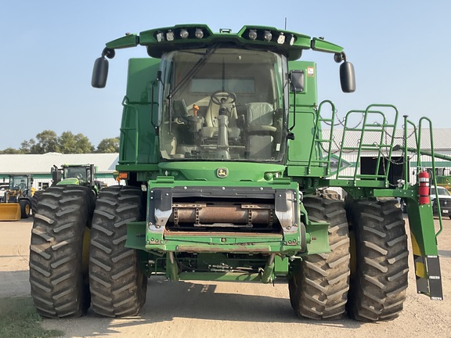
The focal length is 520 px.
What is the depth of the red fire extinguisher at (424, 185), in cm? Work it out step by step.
Edges: (424, 170), (424, 204)
Actual span ≈ 40.2 cm
Span in pixels = 204 − 170 = 34 px
Distance from the camera = focal length × actual span ÷ span in pixels = 520 × 40.2 ÷ 34 = 614.8 cm
